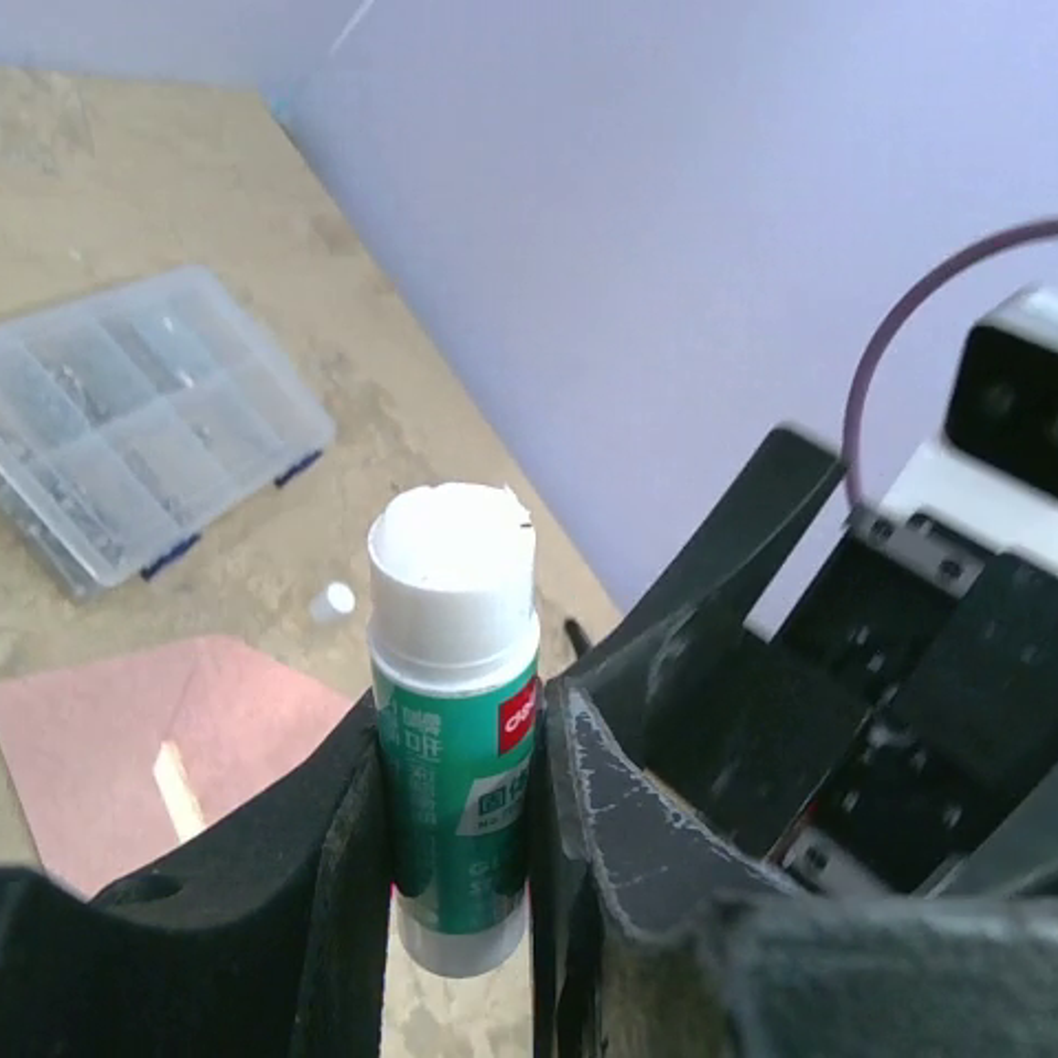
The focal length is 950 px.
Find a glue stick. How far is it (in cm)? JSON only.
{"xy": [450, 534], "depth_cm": 10.0}
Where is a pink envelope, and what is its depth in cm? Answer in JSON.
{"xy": [150, 737], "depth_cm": 45.4}
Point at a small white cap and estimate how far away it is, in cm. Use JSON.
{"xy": [333, 605], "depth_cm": 57.8}
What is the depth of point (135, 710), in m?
0.46
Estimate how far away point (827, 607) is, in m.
0.25
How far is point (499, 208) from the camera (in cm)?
79.3
